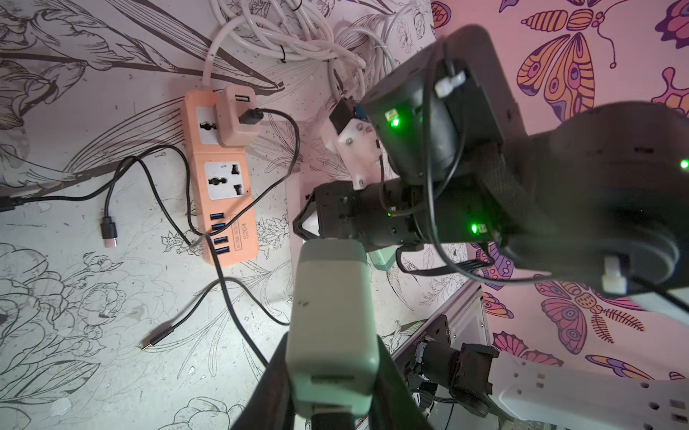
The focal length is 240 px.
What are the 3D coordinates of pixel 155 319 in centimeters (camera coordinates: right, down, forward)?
(-16.5, 9.4, 22.4)

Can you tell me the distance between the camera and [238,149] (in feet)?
0.813

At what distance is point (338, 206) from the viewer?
0.217 meters

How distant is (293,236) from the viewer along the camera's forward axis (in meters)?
0.316

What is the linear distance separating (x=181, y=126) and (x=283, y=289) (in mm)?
204

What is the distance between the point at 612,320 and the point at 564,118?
1.274 feet

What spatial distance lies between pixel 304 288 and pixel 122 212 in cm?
22.3

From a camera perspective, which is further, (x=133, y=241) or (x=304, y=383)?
(x=133, y=241)

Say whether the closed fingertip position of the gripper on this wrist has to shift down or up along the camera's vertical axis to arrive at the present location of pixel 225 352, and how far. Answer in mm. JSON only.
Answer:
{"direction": "down", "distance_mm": 91}

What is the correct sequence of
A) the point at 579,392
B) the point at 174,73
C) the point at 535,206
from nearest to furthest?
the point at 535,206 < the point at 174,73 < the point at 579,392

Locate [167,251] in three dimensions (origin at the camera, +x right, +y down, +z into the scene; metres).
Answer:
(-0.159, 0.036, 0.232)

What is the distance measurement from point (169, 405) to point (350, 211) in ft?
0.790

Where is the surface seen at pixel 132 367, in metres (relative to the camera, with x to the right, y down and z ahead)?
(-0.176, 0.129, 0.212)

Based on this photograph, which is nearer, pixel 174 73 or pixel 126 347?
pixel 126 347

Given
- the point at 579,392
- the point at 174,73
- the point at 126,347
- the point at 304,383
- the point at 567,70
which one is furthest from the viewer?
the point at 567,70

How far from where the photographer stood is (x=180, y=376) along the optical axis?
233mm

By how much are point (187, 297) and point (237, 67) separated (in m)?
0.245

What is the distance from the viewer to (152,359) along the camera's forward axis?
22.1 cm

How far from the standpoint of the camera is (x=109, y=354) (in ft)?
0.666

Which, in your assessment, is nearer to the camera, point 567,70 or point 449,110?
point 449,110

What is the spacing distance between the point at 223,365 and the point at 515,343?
28.30 inches

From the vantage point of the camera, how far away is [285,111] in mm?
319

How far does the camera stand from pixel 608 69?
0.418 metres

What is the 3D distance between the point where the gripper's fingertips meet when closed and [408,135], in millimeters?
104

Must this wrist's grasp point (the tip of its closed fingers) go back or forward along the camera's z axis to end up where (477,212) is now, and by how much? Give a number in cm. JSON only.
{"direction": "forward", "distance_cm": 5.2}

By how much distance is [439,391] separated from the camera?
0.484m

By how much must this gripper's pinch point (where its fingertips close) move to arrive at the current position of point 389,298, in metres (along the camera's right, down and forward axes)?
(0.101, 0.096, 0.336)
